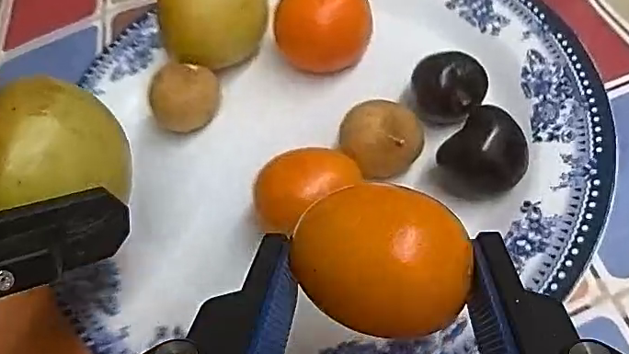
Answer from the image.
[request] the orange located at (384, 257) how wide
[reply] 1.4 inches
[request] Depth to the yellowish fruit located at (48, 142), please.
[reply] 4.9 inches
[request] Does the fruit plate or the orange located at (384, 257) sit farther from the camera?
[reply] the fruit plate
